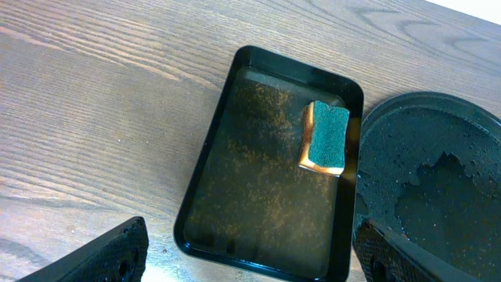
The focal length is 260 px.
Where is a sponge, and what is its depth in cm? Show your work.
Pixel: (326, 117)
Endpoints: (320, 173), (328, 106)
Size in pixels = sqrt((328 - 320)^2 + (173 - 106)^2) = 67 px
Real size: about 9.2 cm
Depth = focal length * real size / size in pixels = 260 * 9.2 / 67 = 35.7 cm
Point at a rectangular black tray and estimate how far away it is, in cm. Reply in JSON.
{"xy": [264, 220], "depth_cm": 29.9}
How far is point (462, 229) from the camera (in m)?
0.344
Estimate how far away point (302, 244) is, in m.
0.297
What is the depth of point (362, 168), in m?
0.350
